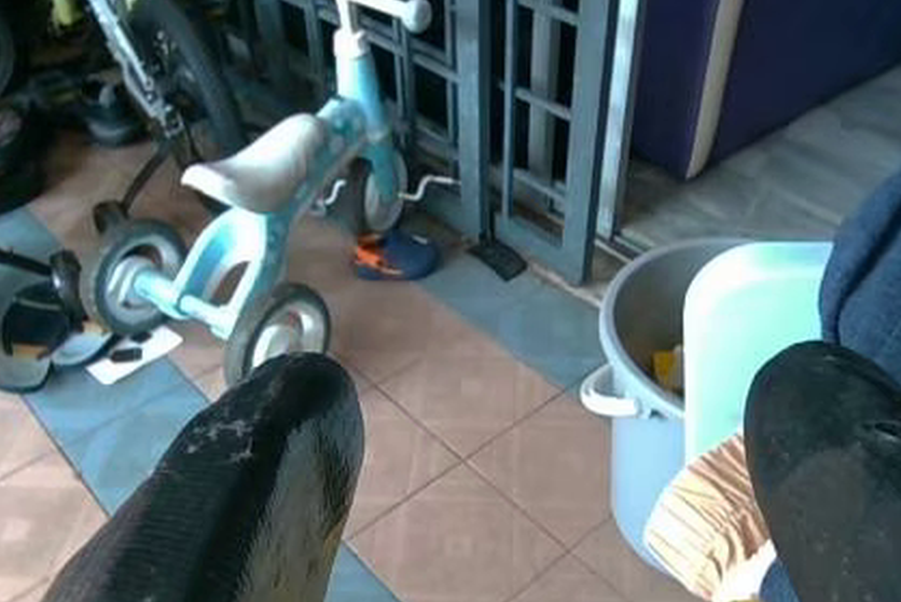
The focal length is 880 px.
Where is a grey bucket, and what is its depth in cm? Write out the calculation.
Position in the image: (641, 307)
Edges: (612, 504), (678, 244)
Size in the image = √((678 − 612)² + (504 − 244)²) = 268 px
True size ≈ 30.0 cm
Distance from the camera = focal length × true size / size in the image = 880 × 30.0 / 268 = 98.5 cm
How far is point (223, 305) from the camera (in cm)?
117.9
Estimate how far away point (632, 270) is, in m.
0.92
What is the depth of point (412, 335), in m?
1.24
